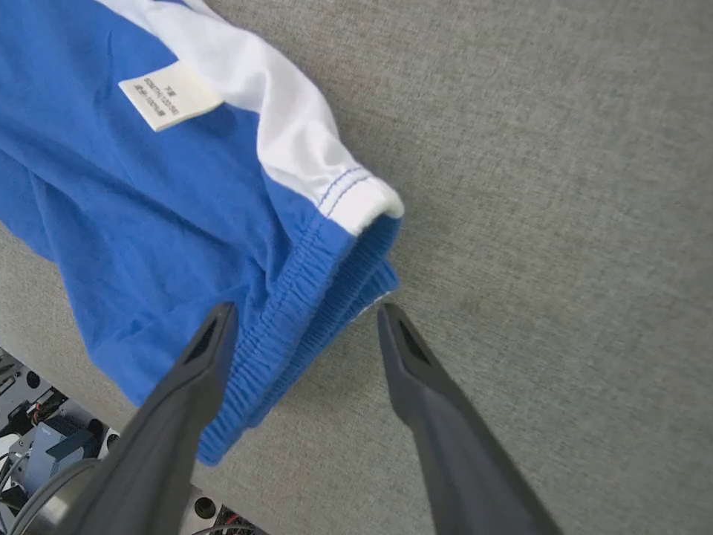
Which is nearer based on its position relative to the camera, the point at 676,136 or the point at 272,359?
the point at 272,359

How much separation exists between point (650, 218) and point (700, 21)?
0.070m

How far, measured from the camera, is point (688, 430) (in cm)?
14.0

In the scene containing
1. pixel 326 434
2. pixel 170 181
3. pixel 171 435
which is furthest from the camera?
pixel 326 434

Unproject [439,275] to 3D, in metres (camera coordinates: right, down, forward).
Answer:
(0.031, 0.003, 0.147)

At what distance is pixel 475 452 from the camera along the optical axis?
0.214 ft

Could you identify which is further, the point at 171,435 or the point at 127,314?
the point at 127,314

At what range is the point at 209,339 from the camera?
0.084 metres

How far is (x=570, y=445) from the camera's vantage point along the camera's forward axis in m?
0.146

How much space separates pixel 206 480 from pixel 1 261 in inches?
7.09

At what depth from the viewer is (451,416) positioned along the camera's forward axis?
2.86 inches

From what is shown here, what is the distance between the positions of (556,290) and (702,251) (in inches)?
1.88

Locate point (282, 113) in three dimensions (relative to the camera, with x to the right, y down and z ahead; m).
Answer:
(-0.023, -0.048, 0.111)

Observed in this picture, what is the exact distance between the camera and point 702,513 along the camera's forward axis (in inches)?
5.57

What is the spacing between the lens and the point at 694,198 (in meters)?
0.134

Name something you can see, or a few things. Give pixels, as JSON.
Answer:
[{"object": "white band", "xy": [271, 88]}]

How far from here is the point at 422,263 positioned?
0.147 meters

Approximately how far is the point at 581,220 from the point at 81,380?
26.8 centimetres
